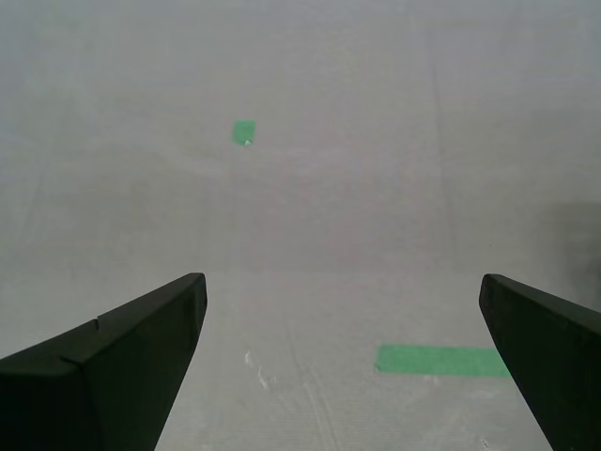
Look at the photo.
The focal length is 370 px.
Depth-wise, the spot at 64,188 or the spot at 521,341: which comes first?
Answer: spot at 521,341
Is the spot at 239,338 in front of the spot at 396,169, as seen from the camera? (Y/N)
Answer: Y
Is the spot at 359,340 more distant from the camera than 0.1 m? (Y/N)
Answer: Y
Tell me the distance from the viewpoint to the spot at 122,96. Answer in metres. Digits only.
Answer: 0.342
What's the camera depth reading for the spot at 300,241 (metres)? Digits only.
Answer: 0.286
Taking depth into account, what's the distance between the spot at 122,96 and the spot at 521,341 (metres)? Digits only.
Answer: 0.372
